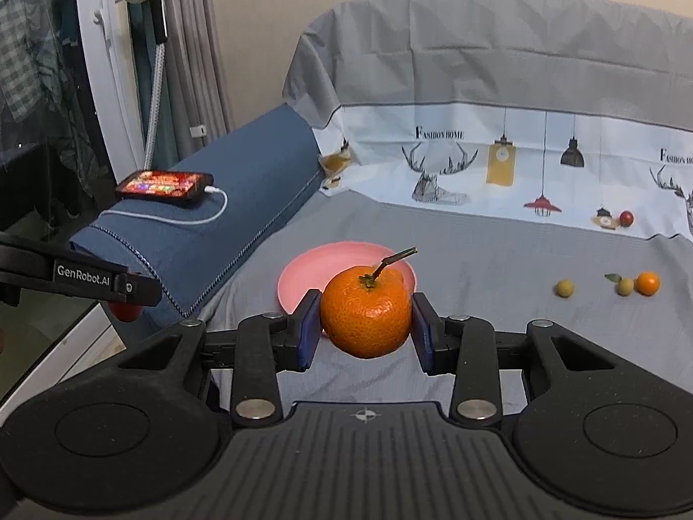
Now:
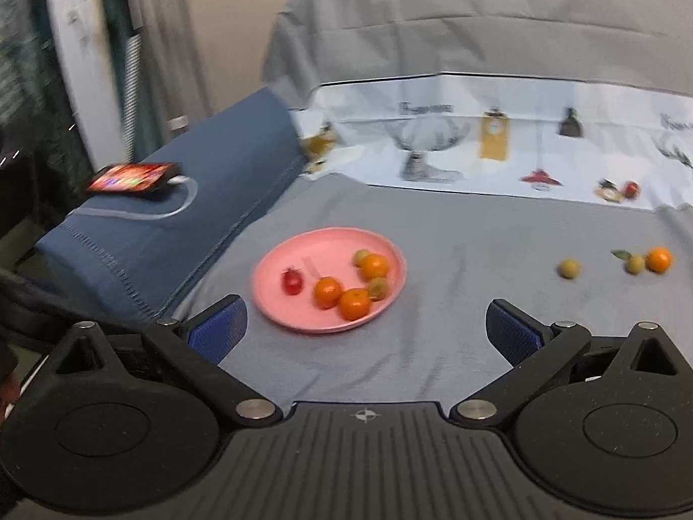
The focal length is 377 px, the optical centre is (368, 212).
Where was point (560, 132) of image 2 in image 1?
[563, 161]
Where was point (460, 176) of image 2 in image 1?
[467, 199]
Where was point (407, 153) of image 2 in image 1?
[419, 175]
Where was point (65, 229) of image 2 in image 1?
[100, 228]
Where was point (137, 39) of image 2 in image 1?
[163, 47]
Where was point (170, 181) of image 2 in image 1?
[203, 190]
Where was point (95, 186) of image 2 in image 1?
[128, 189]
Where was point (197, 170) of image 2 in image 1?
[226, 180]
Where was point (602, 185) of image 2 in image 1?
[599, 213]
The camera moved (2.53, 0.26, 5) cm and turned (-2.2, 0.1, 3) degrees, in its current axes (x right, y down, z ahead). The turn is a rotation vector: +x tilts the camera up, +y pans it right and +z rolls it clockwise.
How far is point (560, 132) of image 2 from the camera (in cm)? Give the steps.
Match in image 1: (563, 161)
Lens distortion: too large to triangulate
Estimated depth ~ 70.7 cm
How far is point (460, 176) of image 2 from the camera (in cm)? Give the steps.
Match in image 1: (467, 199)
Lens distortion: small
With the camera's turn undone = (467, 199) rotated by (2.2, -0.1, -3) degrees = (465, 179)
Shift in x = 465 - 460 = 5 px, too small to triangulate
Estimated depth ~ 71.0 cm
